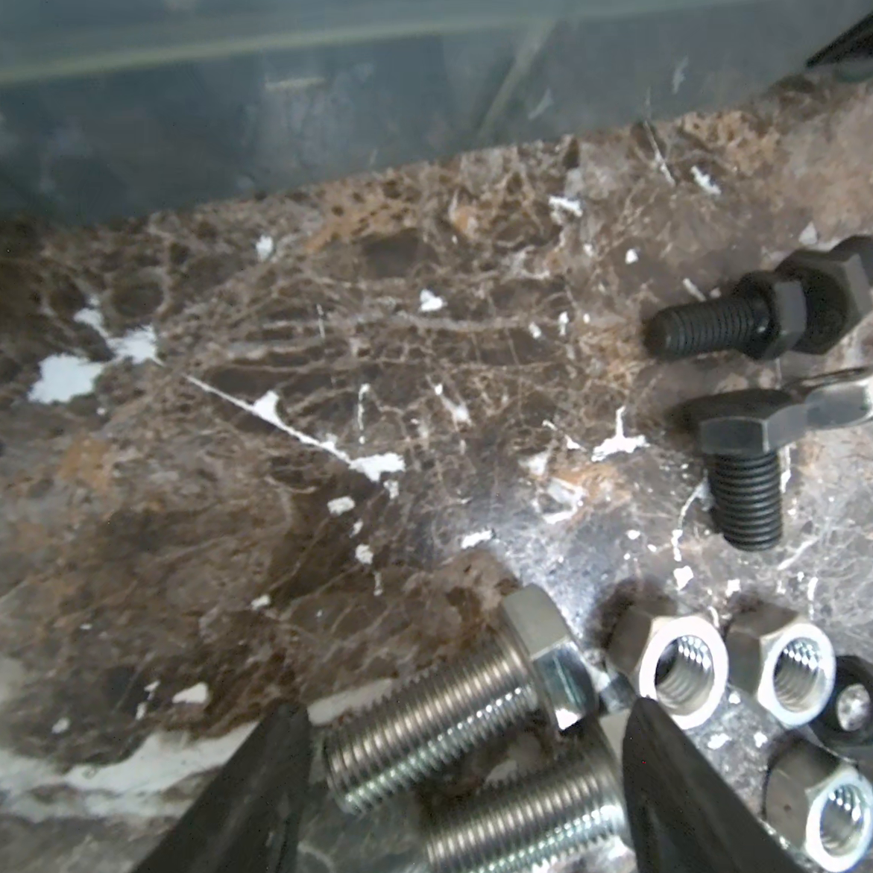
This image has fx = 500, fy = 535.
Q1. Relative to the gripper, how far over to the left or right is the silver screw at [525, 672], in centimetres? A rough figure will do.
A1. right by 1 centimetre

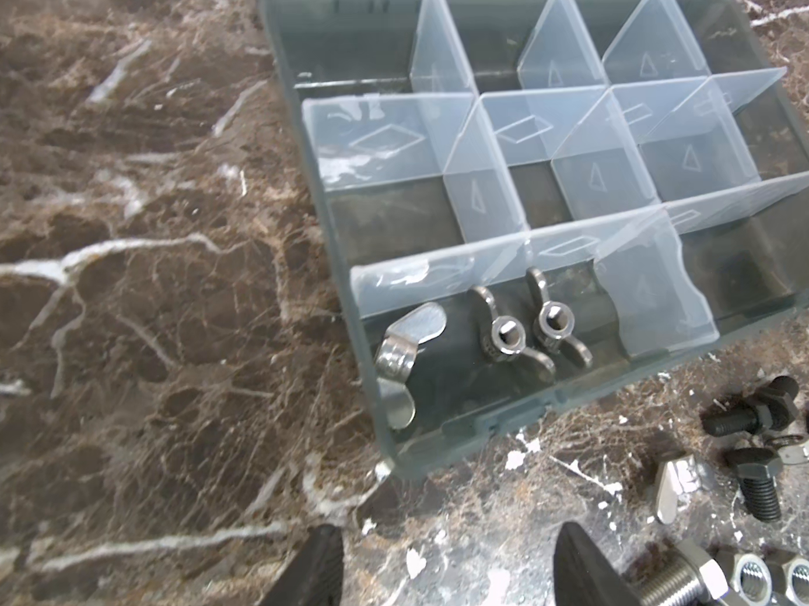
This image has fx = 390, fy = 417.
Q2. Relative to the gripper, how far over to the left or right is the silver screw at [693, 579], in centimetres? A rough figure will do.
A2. right by 12 centimetres

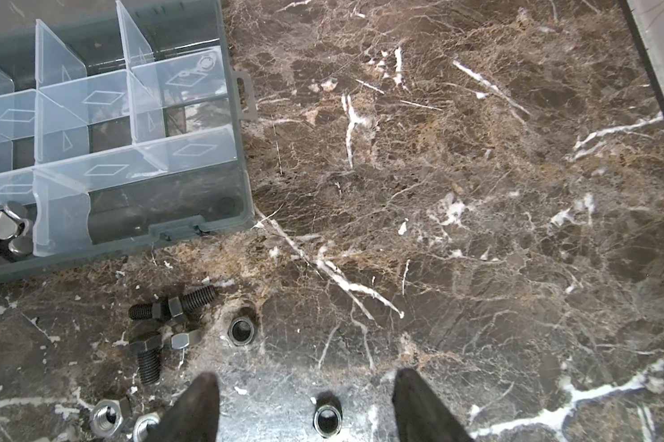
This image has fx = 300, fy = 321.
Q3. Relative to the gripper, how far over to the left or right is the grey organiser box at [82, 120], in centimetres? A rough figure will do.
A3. left by 21 centimetres

